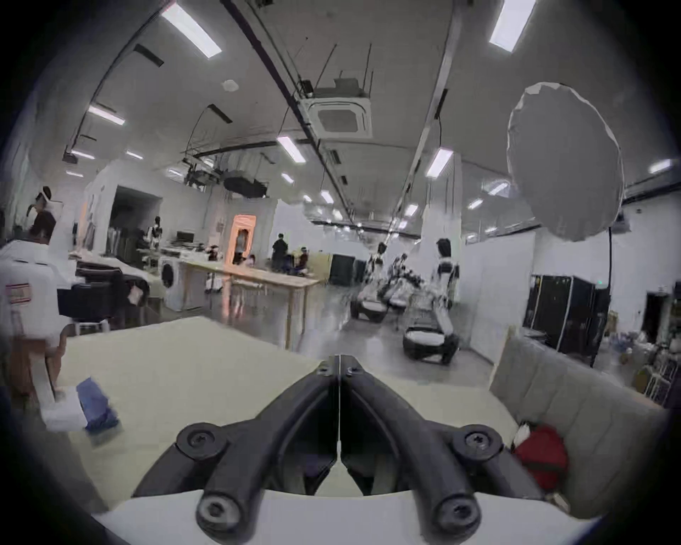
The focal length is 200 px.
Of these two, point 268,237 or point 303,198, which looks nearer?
point 268,237

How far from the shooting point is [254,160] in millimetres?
7231

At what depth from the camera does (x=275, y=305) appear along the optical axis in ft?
12.91

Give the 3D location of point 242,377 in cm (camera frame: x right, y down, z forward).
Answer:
(-42.4, 45.2, 72.3)

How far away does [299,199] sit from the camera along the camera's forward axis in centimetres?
840.8

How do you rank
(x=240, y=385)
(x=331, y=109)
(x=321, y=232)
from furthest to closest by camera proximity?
(x=321, y=232) > (x=331, y=109) > (x=240, y=385)

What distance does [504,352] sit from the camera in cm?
78.1

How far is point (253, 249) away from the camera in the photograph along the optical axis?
703.1 centimetres

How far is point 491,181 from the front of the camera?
551.3 cm

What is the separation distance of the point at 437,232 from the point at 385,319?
10.521 ft

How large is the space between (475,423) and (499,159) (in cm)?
719.7

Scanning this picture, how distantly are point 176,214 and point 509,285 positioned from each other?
8962 millimetres

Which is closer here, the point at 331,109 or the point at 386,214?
the point at 331,109

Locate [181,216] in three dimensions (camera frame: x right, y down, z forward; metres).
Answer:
(-5.742, -2.024, 5.609)

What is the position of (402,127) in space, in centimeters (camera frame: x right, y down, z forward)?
(174.1, -412.4, 457.1)

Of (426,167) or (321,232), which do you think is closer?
(426,167)

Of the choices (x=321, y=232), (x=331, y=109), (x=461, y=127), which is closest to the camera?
(x=331, y=109)

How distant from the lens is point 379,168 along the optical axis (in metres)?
7.13

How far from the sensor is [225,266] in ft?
7.66

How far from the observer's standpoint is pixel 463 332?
2.92 metres

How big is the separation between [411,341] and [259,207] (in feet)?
22.82

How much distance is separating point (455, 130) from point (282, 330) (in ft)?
20.61

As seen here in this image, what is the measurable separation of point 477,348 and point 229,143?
9.58 metres
